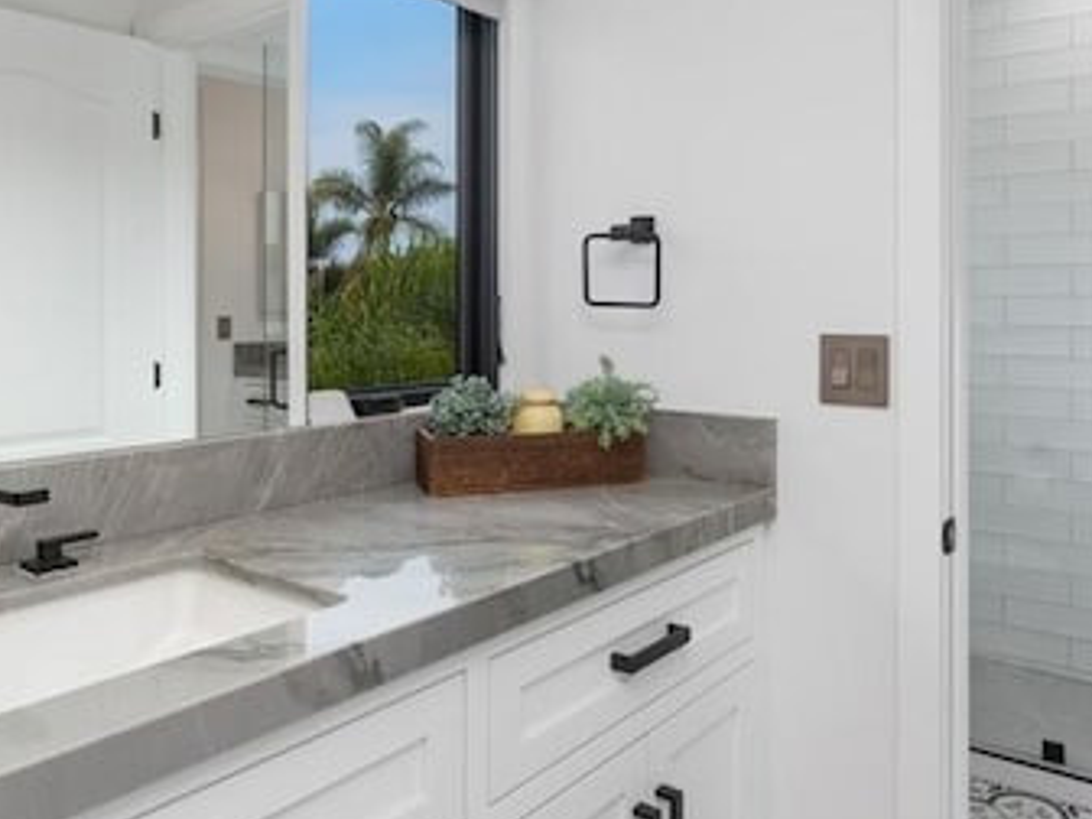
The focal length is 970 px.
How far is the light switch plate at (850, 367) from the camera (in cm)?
166.9
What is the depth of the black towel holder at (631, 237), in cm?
189.5
